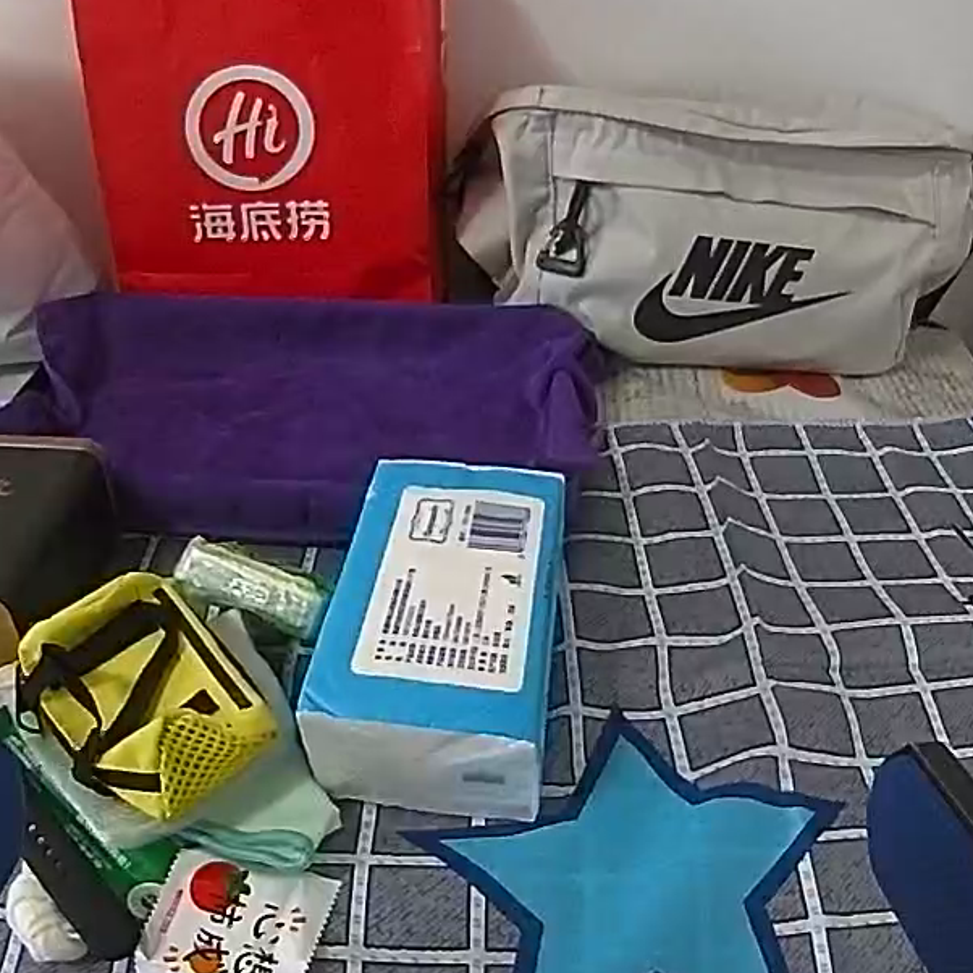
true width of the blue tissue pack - 90 mm.
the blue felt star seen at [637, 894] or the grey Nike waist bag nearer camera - The blue felt star.
